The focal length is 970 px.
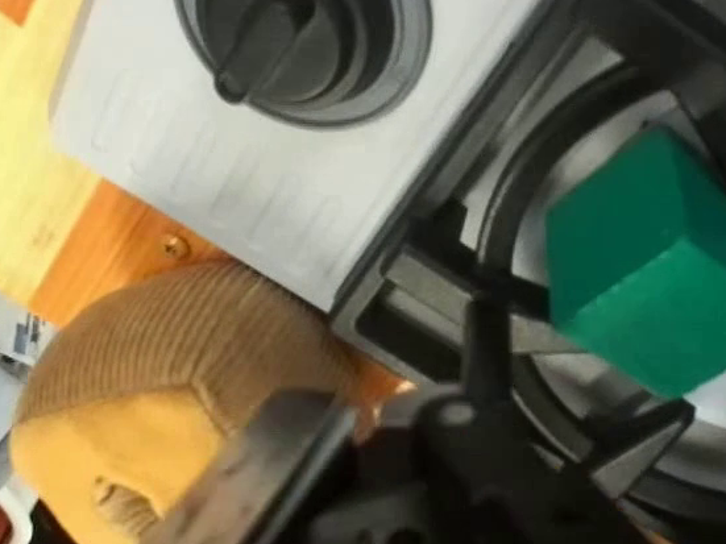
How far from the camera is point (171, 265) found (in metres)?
0.255

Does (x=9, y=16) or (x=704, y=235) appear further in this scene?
(x=9, y=16)

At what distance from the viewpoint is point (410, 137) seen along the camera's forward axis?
0.190 metres

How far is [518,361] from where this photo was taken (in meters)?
0.200

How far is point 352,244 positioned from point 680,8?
0.092 meters

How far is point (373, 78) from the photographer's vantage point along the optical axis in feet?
0.592

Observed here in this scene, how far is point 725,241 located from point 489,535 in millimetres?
70

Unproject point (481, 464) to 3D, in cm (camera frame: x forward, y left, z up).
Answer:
(10.9, -1.3, -2.2)

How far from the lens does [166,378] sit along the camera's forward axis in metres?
0.204

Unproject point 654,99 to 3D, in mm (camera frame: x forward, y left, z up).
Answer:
(156, -49, 29)

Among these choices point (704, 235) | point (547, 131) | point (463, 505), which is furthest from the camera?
point (547, 131)

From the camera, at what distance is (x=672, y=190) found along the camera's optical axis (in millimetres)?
147

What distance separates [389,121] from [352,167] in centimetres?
1.4

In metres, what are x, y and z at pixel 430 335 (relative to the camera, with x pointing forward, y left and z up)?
(0.212, -0.015, -0.014)

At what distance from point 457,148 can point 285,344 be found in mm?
65

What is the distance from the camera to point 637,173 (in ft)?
0.515

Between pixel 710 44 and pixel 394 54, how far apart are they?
0.199ft

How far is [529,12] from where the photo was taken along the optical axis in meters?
0.166

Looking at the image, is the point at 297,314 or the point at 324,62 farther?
the point at 297,314

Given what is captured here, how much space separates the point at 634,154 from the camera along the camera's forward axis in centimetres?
16.0

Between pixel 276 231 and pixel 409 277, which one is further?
pixel 276 231

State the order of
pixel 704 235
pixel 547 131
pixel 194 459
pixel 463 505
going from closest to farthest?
pixel 463 505, pixel 704 235, pixel 547 131, pixel 194 459

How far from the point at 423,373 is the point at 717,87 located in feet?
0.315
